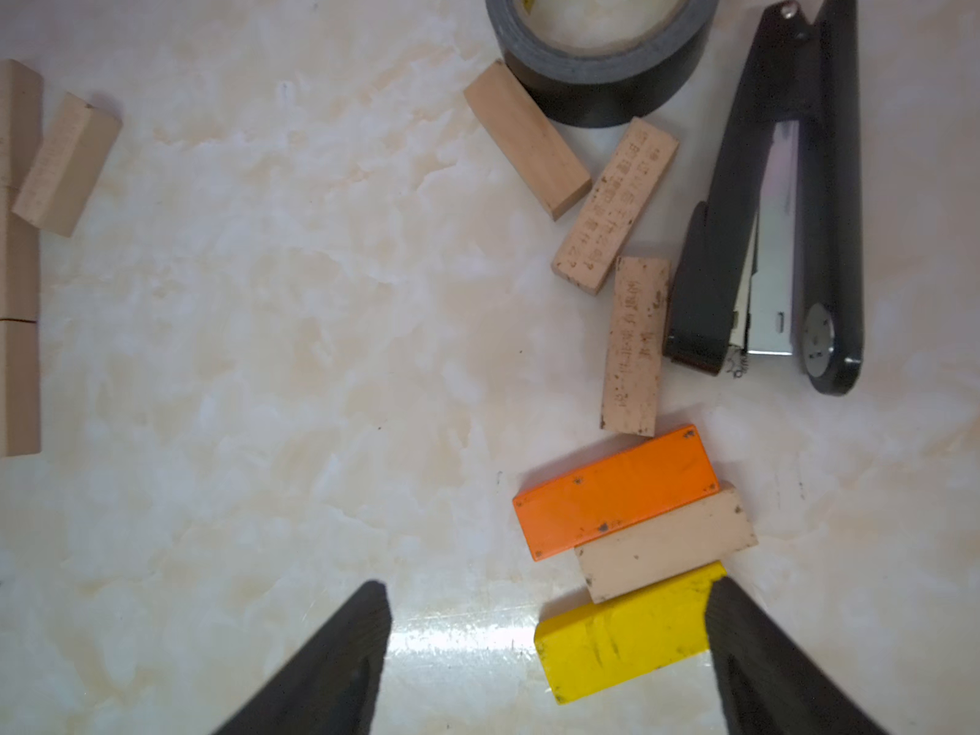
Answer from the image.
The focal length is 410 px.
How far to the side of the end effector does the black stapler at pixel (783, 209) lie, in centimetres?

About 10 centimetres to the right.

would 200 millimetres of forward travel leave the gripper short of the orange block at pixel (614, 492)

No

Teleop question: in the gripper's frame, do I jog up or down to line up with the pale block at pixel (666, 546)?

For pointing at the pale block at pixel (666, 546), the required vertical shift in the end effector's frame is down.

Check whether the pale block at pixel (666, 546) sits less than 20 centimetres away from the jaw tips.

Yes

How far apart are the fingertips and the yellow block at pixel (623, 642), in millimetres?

roughly 112 millimetres

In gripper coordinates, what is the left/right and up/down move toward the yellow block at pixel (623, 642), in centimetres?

The gripper should go 4 centimetres to the right and 9 centimetres down.

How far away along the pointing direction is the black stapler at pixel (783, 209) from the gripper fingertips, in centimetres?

About 12 centimetres along the axis.

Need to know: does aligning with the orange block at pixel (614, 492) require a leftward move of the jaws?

No

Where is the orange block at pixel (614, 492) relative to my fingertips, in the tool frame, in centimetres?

In the end effector's own frame, reaching the orange block at pixel (614, 492) takes a move of 3 centimetres to the right, 4 centimetres down and 8 centimetres forward.

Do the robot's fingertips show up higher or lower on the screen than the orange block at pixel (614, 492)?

In the frame, the robot's fingertips appear lower than the orange block at pixel (614, 492).

